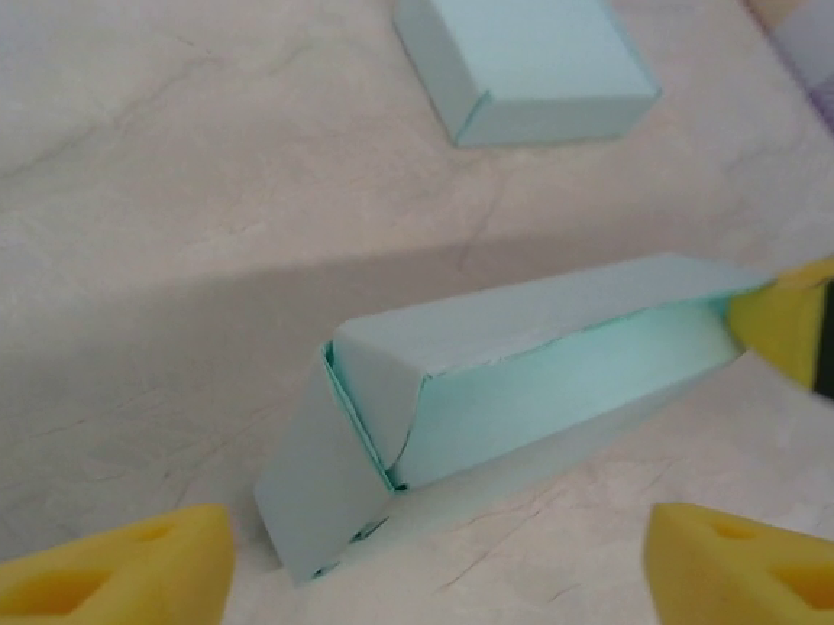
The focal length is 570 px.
**need to line up on the pale teal paper box located at (523, 58), how much each way
Roughly is fine.**
right 53 mm, up 65 mm

**Tell me the distance from the camera to the pale teal paper box located at (523, 58). Roughly is fine.**
333 mm

